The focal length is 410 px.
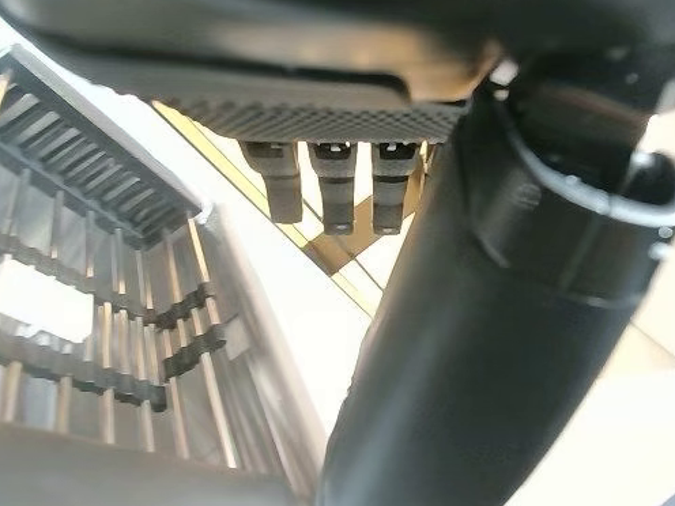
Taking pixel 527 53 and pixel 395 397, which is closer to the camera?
pixel 527 53

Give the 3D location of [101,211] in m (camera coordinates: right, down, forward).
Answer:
(-0.261, -0.045, 0.500)

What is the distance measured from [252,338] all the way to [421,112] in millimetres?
372

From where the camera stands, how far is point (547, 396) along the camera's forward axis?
0.058 meters

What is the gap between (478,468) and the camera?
0.068 meters

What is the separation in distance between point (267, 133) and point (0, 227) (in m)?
0.362

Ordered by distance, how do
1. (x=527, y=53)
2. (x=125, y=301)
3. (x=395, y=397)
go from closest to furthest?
(x=527, y=53) < (x=395, y=397) < (x=125, y=301)

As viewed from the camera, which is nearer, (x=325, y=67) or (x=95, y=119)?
(x=325, y=67)

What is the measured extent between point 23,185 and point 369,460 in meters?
0.461

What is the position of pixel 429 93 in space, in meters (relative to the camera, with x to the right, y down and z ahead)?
(0.013, -0.023, 0.058)

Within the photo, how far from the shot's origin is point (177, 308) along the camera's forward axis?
0.441 m

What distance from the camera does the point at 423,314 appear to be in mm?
64

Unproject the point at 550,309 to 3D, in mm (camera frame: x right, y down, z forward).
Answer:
(28, 7, 51)

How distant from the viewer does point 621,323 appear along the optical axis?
2.05 inches

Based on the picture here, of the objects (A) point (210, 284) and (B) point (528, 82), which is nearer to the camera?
(B) point (528, 82)

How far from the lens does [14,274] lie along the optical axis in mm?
333

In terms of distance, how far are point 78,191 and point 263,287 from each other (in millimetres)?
225

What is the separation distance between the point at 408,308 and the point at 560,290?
0.024 meters

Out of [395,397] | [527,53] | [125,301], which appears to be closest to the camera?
[527,53]

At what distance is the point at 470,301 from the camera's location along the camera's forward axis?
56mm

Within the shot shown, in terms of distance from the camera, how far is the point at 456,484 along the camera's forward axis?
72 millimetres

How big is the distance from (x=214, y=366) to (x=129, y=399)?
70 mm

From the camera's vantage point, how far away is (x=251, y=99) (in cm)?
6.8
